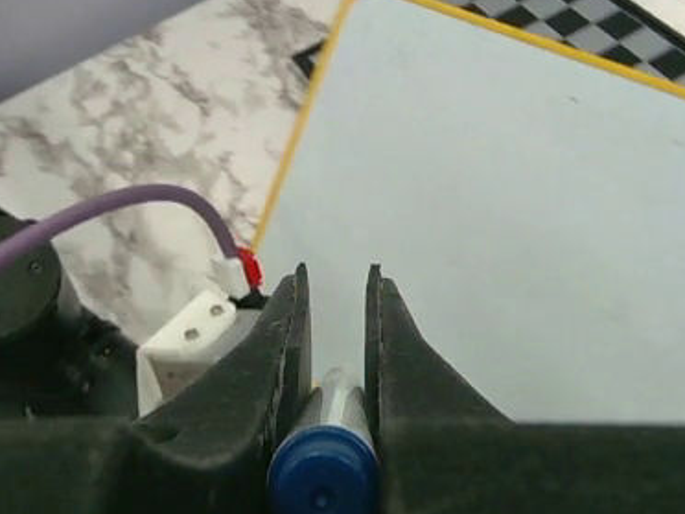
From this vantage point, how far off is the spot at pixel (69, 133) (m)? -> Roughly 0.770 m.
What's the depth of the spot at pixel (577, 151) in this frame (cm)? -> Roughly 42.2 cm from the viewpoint.
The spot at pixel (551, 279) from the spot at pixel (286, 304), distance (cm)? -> My estimate is 33.6 cm.
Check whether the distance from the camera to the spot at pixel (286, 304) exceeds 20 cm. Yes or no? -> no
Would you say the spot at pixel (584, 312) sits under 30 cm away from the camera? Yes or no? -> no
